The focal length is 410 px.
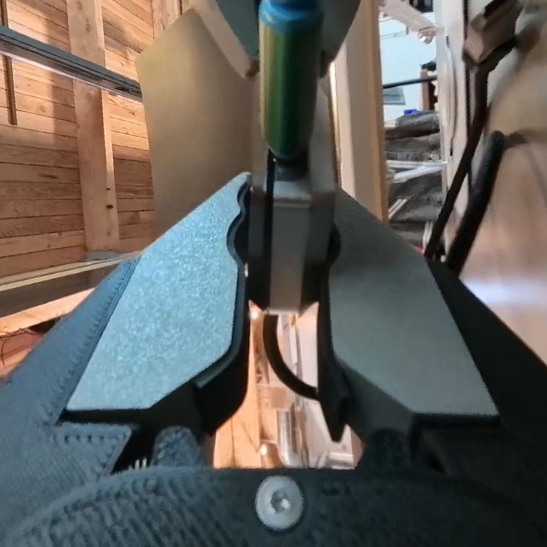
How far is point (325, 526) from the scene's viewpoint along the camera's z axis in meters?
0.052

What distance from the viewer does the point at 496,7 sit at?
0.479ft

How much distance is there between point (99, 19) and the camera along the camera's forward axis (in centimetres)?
311.3

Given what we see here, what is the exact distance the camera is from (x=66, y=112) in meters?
3.244

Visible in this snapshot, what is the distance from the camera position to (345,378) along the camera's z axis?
73 mm

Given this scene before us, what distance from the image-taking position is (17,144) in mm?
2870
